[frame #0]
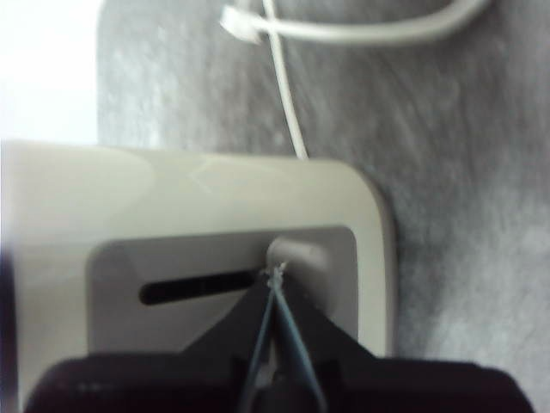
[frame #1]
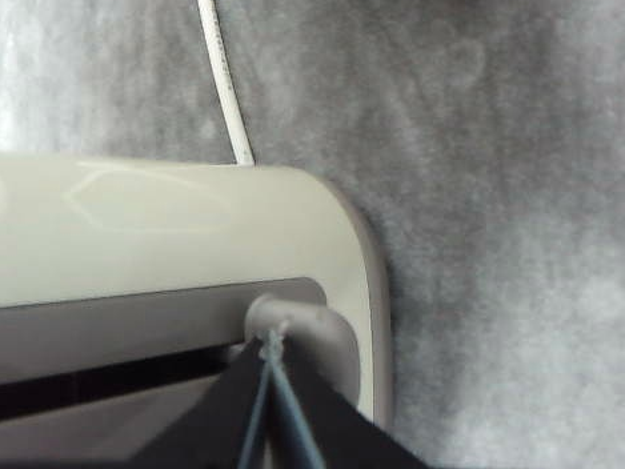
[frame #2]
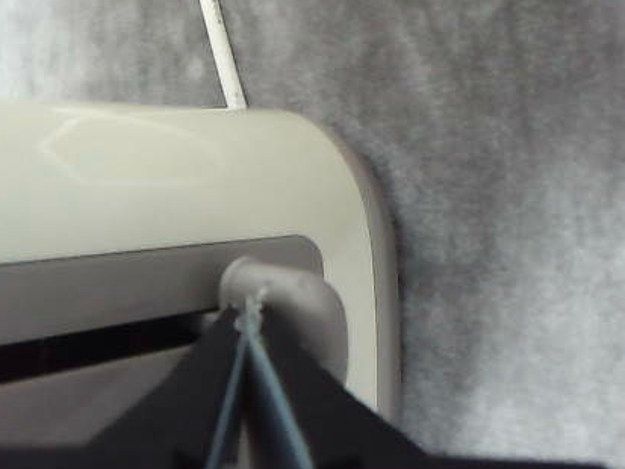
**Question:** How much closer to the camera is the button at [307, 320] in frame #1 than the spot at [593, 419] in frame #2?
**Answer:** 2.4 cm

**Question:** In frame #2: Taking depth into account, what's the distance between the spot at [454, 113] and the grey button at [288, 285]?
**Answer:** 7.0 cm

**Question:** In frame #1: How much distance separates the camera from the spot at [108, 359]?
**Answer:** 12.0 cm

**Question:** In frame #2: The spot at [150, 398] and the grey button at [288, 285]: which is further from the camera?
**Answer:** the grey button at [288, 285]

